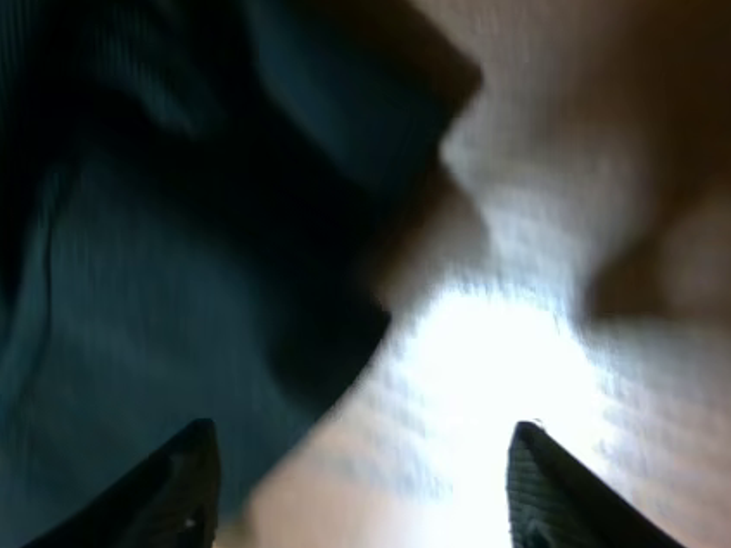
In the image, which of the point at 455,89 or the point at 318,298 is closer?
the point at 455,89

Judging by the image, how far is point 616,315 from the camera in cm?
10.4

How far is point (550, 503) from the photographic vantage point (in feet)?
0.249

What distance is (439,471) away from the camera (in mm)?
139

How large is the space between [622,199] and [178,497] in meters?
0.084

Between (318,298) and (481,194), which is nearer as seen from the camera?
(481,194)

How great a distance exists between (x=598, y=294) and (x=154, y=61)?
0.105 meters

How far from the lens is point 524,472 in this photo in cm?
8.8

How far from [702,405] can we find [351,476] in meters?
0.089

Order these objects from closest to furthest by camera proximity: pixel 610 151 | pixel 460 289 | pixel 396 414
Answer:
pixel 610 151
pixel 460 289
pixel 396 414

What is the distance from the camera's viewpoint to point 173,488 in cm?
7.3

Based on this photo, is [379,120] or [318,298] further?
[318,298]

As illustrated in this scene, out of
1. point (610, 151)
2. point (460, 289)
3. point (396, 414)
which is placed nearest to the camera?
point (610, 151)

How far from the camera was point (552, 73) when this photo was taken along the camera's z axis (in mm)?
94

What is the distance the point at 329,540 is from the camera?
17.0cm

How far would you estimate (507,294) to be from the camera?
11.3 cm

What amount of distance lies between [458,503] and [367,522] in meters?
0.032

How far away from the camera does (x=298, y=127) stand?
11.8cm

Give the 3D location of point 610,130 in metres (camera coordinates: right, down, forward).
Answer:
(0.041, -0.024, 0.093)

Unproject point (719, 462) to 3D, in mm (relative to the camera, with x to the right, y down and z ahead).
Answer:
(67, 35, 105)

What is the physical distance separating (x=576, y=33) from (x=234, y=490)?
0.144 metres

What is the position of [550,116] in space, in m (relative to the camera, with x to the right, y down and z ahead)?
(0.032, -0.027, 0.096)

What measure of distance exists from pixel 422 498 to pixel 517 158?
0.091 metres
